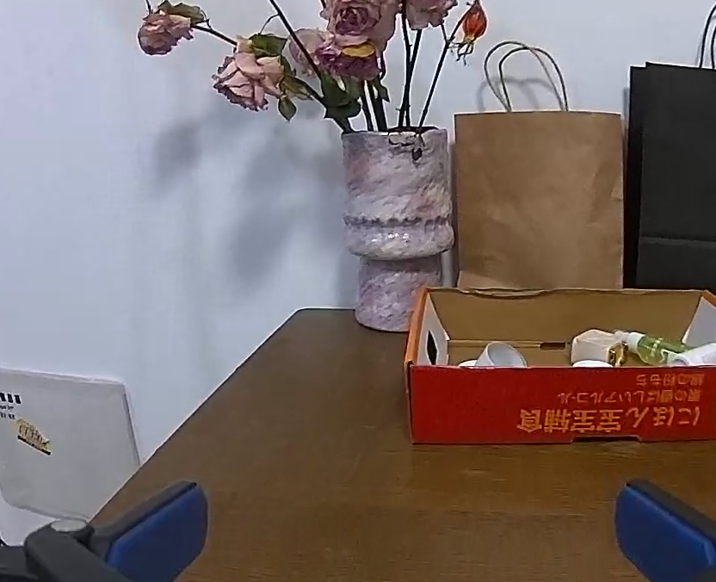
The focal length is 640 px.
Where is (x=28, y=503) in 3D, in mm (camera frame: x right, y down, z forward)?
(-718, 441, 1199)

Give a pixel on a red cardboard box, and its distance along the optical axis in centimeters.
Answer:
[598,416], 47.8 centimeters

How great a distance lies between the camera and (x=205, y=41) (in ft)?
2.80

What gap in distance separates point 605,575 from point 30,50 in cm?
107.9

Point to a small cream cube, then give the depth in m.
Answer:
(598, 346), 0.614 m

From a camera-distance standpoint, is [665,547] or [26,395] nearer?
[665,547]

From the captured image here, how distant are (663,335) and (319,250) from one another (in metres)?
0.47

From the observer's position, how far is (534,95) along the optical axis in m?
0.77

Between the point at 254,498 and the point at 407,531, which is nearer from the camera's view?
the point at 407,531

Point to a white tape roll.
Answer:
(497,356)

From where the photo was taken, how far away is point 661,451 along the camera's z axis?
0.47 m

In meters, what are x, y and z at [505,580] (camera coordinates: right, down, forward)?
(0.085, 0.170, 0.344)

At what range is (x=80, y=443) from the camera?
110.1 centimetres

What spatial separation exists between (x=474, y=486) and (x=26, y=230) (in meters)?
0.91

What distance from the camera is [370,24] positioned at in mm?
592

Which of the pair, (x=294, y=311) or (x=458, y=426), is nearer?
(x=458, y=426)

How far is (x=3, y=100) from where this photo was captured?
3.156ft

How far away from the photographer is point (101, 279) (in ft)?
3.29

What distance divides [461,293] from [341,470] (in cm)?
28.8

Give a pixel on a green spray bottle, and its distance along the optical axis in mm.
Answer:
(658,343), 616 mm

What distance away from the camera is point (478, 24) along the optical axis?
0.56 meters

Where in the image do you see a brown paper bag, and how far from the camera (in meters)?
(537, 201), 0.738 meters
